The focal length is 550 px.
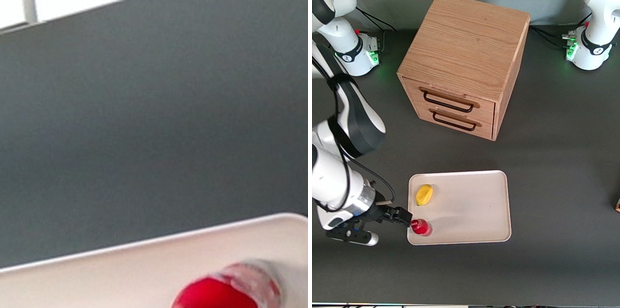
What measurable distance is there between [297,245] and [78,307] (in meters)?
0.186

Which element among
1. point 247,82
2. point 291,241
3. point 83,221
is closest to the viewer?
point 291,241

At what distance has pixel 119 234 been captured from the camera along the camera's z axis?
0.451 m

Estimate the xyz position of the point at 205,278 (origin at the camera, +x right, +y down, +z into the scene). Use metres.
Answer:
(0.032, 0.077, 0.333)

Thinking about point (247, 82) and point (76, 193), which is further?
point (76, 193)

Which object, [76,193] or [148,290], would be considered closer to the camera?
[148,290]

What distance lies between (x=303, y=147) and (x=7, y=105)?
0.258 metres

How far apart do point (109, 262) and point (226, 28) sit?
21.1cm

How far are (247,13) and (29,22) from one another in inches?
7.79

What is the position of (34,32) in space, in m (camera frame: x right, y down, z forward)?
(-0.102, -0.105, 0.503)

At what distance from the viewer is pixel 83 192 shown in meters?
0.466

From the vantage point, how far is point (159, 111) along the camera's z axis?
0.453 meters

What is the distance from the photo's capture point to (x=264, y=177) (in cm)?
41.7

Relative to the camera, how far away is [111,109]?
18.44 inches

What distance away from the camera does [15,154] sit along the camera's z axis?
0.494 m

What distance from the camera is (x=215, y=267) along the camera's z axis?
1.373ft

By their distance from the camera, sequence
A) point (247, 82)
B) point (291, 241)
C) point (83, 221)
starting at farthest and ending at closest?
point (83, 221) → point (247, 82) → point (291, 241)

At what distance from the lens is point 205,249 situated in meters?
0.423

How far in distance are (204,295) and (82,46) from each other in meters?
0.260

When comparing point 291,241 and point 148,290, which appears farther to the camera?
point 148,290

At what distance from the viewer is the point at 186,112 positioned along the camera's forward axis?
445 mm

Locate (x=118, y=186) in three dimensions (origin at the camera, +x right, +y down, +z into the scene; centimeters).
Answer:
(-2.9, 2.8, 45.7)

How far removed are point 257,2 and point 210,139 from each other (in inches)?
4.49
